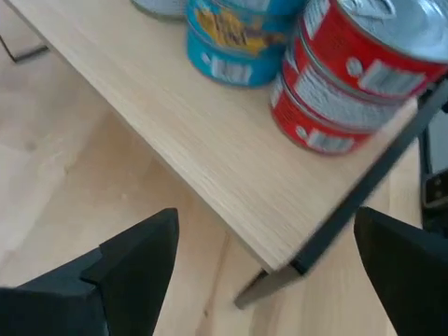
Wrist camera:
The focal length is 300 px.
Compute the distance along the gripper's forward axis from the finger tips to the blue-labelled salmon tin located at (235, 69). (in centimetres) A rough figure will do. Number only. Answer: 13
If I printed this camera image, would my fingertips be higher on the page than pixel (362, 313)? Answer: yes
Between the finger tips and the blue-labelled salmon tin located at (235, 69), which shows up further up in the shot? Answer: the blue-labelled salmon tin located at (235, 69)
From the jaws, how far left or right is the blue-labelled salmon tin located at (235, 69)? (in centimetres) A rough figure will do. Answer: left: 1
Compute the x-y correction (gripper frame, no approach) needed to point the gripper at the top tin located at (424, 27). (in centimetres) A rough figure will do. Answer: right: 9, up: 7
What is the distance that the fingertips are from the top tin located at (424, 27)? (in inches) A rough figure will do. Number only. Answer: 5
